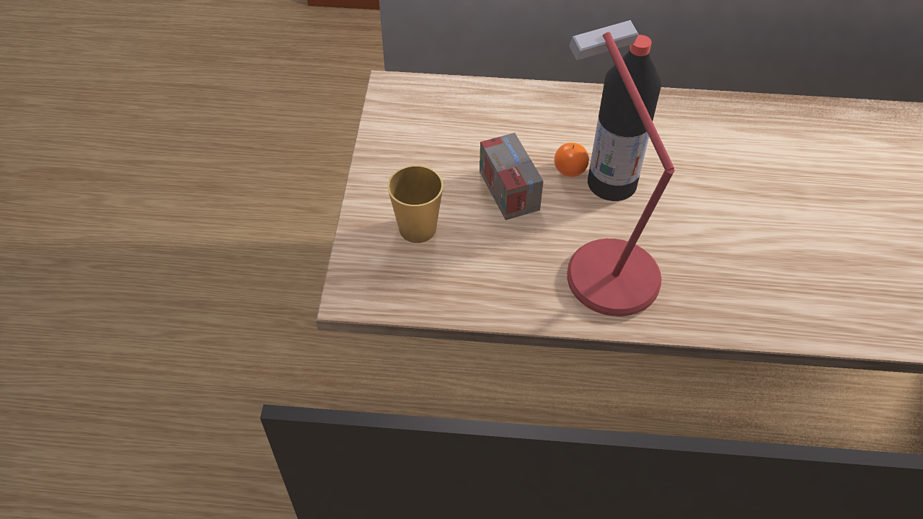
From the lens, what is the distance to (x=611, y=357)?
2.295 metres

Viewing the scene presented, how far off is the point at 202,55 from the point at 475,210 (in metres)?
1.848

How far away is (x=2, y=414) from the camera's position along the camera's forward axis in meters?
2.185

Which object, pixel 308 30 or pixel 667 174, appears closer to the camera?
pixel 667 174

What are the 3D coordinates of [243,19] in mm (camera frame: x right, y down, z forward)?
(-775, -854, 3143)

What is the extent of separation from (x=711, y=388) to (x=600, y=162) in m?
0.981

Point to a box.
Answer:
(510, 176)

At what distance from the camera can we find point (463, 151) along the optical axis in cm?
161.6

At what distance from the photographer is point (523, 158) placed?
1499 mm

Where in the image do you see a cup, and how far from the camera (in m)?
(416, 192), 1.481 m

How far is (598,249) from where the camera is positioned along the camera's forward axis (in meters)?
1.455

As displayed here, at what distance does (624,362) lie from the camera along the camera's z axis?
89.99 inches

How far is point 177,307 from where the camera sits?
2.383 metres

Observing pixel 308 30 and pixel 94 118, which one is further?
pixel 308 30

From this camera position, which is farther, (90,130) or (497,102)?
(90,130)

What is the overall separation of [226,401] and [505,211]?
41.90 inches

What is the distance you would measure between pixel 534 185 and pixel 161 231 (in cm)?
145.8

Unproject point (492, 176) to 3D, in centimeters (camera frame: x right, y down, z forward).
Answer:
(5.2, -14.3, 151.5)

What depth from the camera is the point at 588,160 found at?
5.088ft
